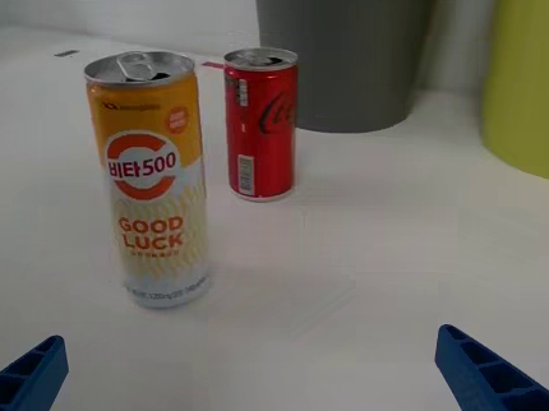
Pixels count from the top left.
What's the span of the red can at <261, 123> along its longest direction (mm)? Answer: 113
